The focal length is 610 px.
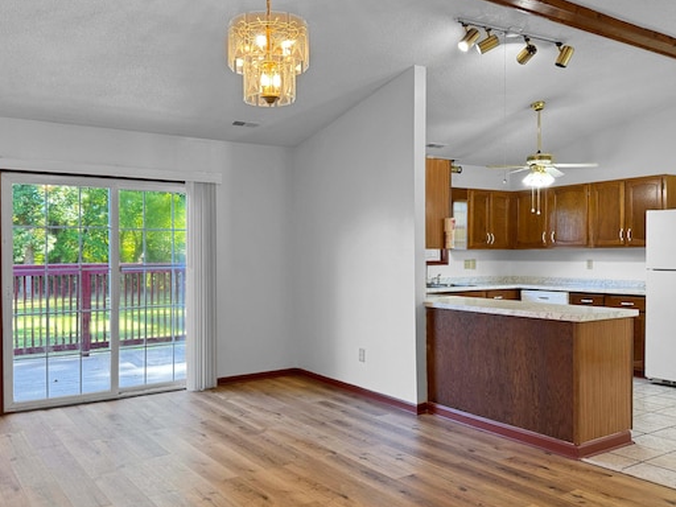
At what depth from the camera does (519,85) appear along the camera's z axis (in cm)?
560

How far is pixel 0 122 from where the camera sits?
4.85 meters

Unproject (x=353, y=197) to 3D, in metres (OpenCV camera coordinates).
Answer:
(0.14, -0.51, 5.64)

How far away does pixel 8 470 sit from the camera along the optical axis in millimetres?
3584

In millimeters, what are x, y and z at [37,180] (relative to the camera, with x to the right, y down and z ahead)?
(-2528, -617, 5020)

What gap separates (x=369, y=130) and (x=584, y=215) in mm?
3060

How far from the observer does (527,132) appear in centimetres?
694

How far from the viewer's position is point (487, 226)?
7638 mm

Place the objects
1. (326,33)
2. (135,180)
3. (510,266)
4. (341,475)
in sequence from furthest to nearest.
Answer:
(510,266)
(135,180)
(326,33)
(341,475)

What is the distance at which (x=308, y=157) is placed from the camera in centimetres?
627

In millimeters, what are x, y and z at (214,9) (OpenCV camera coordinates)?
(-769, -1514, 3786)

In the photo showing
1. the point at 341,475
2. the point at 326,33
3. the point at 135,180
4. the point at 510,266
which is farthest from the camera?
the point at 510,266

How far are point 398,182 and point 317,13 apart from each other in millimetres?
1596

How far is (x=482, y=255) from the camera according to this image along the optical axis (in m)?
8.06

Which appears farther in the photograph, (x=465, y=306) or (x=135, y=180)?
(x=135, y=180)

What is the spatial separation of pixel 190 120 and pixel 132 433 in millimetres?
2710

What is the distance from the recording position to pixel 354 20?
4172mm

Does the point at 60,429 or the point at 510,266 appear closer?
the point at 60,429

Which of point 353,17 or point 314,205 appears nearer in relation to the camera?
point 353,17

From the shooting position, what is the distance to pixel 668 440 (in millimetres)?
4284

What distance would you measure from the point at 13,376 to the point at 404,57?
4.09 meters

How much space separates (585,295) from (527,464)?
347 centimetres

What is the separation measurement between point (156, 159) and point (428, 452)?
354cm
